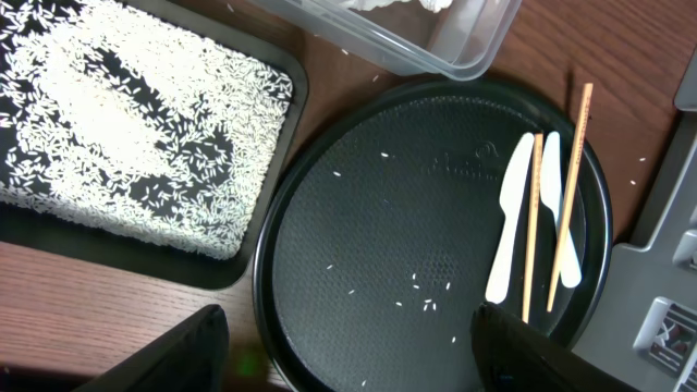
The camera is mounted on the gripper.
- the black tray @ <35, 230> offset from gripper (L/R) (cm): left: 23.1
- forward gripper travel left to the black tray @ <35, 230> (cm): 14.8
